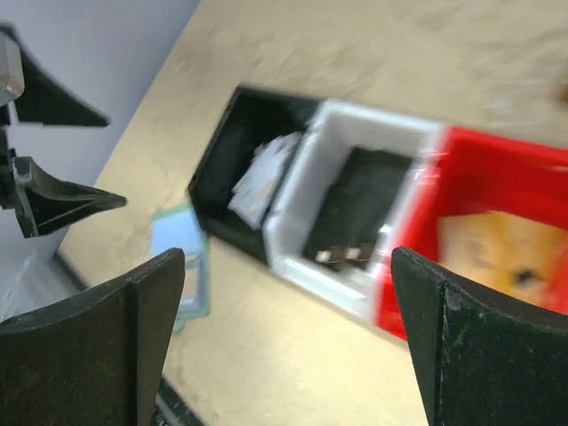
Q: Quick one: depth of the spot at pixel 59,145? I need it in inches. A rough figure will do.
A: 23 inches
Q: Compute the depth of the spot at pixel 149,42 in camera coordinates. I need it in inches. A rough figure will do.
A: 24 inches
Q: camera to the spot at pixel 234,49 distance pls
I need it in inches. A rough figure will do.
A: 21 inches
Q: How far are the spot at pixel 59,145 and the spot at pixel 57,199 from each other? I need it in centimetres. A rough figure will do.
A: 39 centimetres
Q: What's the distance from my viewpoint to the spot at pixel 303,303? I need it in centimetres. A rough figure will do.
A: 39 centimetres
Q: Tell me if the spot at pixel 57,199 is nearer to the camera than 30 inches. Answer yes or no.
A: Yes
